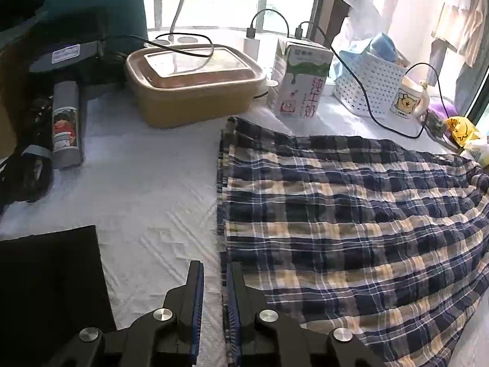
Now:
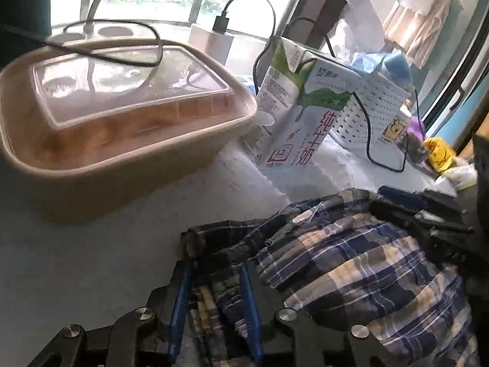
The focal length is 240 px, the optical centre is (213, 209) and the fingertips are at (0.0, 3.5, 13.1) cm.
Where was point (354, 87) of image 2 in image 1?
[331, 60]
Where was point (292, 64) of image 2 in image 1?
[283, 50]
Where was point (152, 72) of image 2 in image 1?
[207, 60]
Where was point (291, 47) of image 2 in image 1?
[282, 40]
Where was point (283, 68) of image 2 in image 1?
[280, 54]
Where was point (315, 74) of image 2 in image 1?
[293, 53]
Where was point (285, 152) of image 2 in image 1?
[291, 105]
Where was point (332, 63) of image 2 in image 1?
[304, 46]
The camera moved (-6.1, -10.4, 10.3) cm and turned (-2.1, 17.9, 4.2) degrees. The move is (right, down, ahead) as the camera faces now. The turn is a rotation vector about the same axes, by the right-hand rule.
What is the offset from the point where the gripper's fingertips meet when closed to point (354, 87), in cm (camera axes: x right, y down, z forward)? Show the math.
Match in image 1: (331, 60)
Lens distortion: noticeable, but triangulation still works here
With the camera's turn undone = (331, 60) rotated by (2.1, -17.9, -4.2) degrees = (239, 56)
Parallax in x = 239 - 354 = -115 px
Pixels from centre = 239 - 213 = 26 px
Depth = (focal length × move right - pixels from centre × move ahead) / parallax = (240 × (-6.1) - 26 × 10.3) / (-115) = (-1464 - 267.8) / (-115) = -1731.8 / (-115) = 15.1 cm
Right of the camera ≈ 11.4 cm
Down from the camera ≈ -9.8 cm
From the fingertips = (right, down, depth) - fingertips = (11.4, -9.8, 15.1) - (0.0, 3.5, 13.1) = (11.4, -13.3, 2.0) cm
Between the fingers? no
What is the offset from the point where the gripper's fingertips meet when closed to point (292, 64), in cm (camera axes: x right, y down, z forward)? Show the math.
Match in image 1: (283, 50)
Lens distortion: noticeable, but triangulation still works here
With the camera's turn undone = (283, 50) rotated by (2.1, -17.9, -4.2) degrees = (195, 41)
Parallax in x = 195 - 292 = -97 px
Pixels from centre = 195 - 213 = -18 px
Depth = (focal length × move right - pixels from centre × move ahead) / parallax = (240 × (-6.1) - (-18) × 10.3) / (-97) = (-1464 - (-185.4)) / (-97) = -1278.6 / (-97) = 13.2 cm
Right of the camera ≈ 5.3 cm
Down from the camera ≈ -9.6 cm
From the fingertips = (right, down, depth) - fingertips = (5.3, -9.6, 13.2) - (0.0, 3.5, 13.1) = (5.3, -13.1, 0.1) cm
Between the fingers? no
